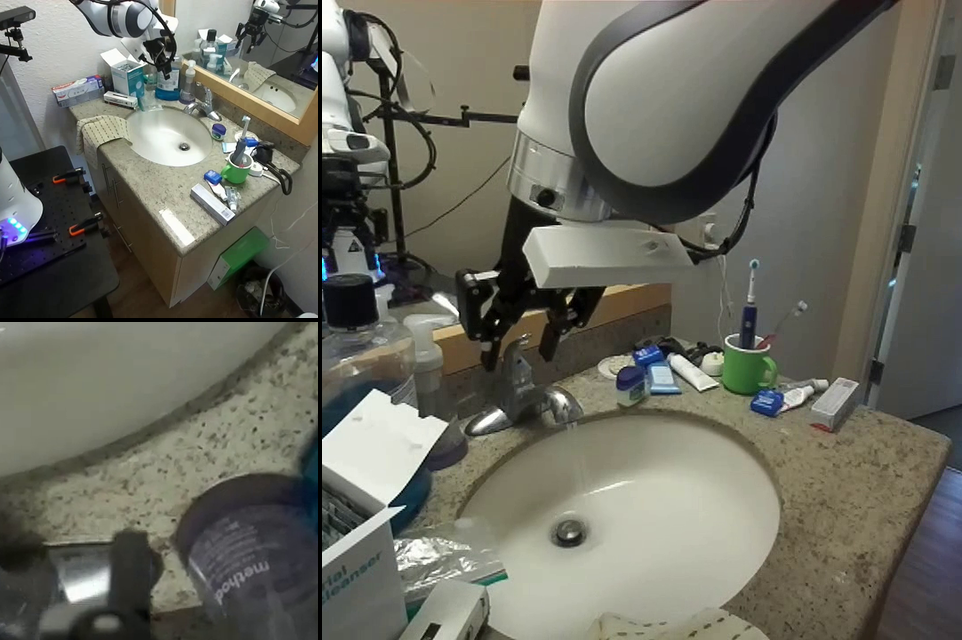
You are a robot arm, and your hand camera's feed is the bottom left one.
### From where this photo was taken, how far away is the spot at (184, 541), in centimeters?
40.1cm

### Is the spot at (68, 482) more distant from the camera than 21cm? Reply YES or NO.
YES

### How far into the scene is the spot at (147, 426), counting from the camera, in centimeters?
38.0cm

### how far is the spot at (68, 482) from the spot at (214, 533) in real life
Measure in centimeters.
7.5cm

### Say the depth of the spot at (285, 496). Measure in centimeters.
38.5cm

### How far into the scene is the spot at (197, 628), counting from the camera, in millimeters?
437mm

